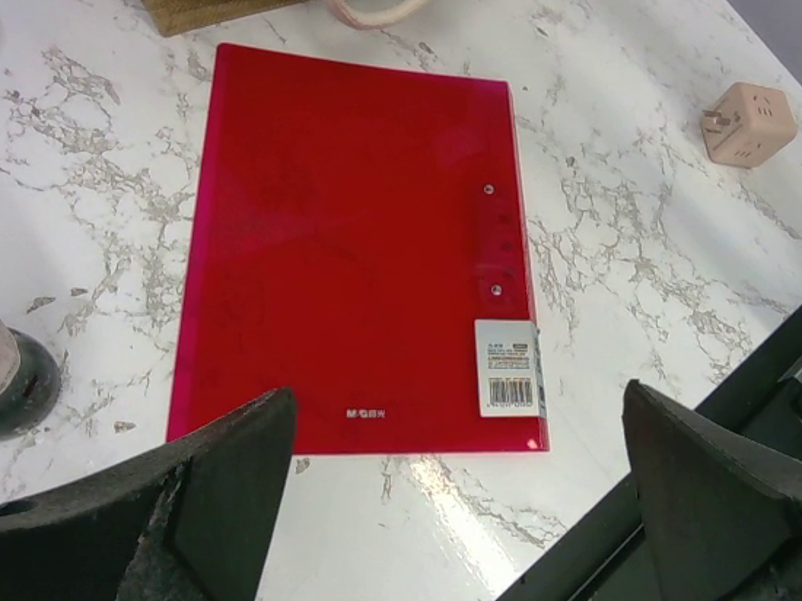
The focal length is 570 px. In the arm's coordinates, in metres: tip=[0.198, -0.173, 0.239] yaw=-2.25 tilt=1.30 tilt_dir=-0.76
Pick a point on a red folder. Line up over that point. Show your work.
Red folder: at (359, 235)
Spot straight below the gripper: (356, 500)
Gap right in the picture ≈ -0.012 m
Gap up in the picture ≈ 0.184 m
Picture right, in the arm's axes = (cos(yaw), sin(yaw)) = (cos(-2.25), sin(-2.25)) = (-0.628, -0.778)
Picture up, in the arm's axes = (-sin(yaw), cos(yaw)) = (0.778, -0.628)
Move = gap right × picture right + gap up × picture up = -0.012 × (-0.628, -0.778) + 0.184 × (0.778, -0.628) = (0.151, -0.106) m
Goal = tip + move = (0.198, -0.173) + (0.151, -0.106) = (0.349, -0.279) m
Length of the move = √(0.151² + (-0.106)²) = 0.184 m
Lined up before the move (within 0.02 m)? 0.184 ≥ 0.02, so no
